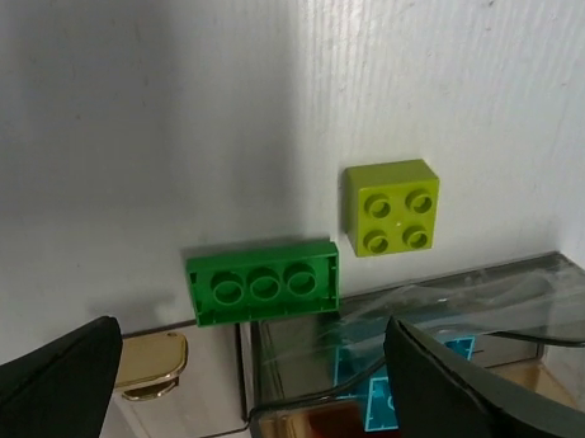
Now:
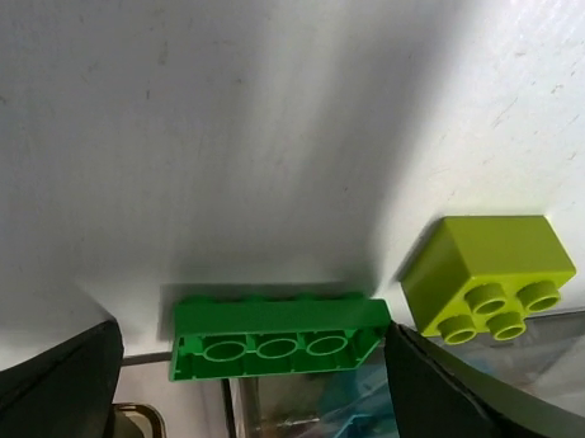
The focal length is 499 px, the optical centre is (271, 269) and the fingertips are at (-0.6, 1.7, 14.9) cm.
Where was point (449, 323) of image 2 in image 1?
[368, 236]
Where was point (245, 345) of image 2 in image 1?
[241, 286]
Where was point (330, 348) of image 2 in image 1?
[307, 288]
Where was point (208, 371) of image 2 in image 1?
[223, 314]
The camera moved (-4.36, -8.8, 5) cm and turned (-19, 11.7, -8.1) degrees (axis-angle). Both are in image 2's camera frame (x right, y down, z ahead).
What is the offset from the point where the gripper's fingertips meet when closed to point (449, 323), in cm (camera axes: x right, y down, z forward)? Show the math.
Same point in image 1: (368, 236)
Lens distortion: small
With the camera's turn undone = (368, 236) rotated by (19, -11.7, 8.1) degrees = (284, 70)
Shift in y = 70 - 323 = -253 px
Pixels from centre = 70 - 269 = -199 px
Depth = (focal length × move down - pixels from centre × move ahead) / shift = (499 × (-8.8) - (-199) × 5) / (-253) = (-4391.2 - (-995)) / (-253) = -3396.2 / (-253) = 13.4 cm
Right of the camera = (x - centre x) × depth / focal length = (449 - 271) × 13.4 / 499 = 4.8 cm
Down from the camera = (y - centre y) × depth / focal length = (323 - 269) × 13.4 / 499 = 1.5 cm
From the fingertips = (right, down, depth) - fingertips = (4.8, 1.5, 13.4) - (-0.6, 1.7, 14.9) = (5.4, -0.2, -1.5) cm
Between the fingers? no
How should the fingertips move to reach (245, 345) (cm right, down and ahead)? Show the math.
Same point in image 1: (241, 286)
Lens distortion: small
With the camera's turn undone = (241, 286) rotated by (19, -11.7, 8.1) degrees = (141, 101)
Shift in y = 101 - 345 = -244 px
Pixels from centre = 101 - 269 = -168 px
Depth = (focal length × move down - pixels from centre × move ahead) / shift = (499 × (-8.8) - (-168) × 5) / (-244) = (-4391.2 - (-840)) / (-244) = -3551.2 / (-244) = 14.6 cm
Right of the camera = (x - centre x) × depth / focal length = (245 - 271) × 14.6 / 499 = -0.8 cm
Down from the camera = (y - centre y) × depth / focal length = (345 - 269) × 14.6 / 499 = 2.2 cm
From the fingertips = (right, down, depth) - fingertips = (-0.8, 2.2, 14.6) - (-0.6, 1.7, 14.9) = (-0.2, 0.5, -0.3) cm
Between the fingers? yes
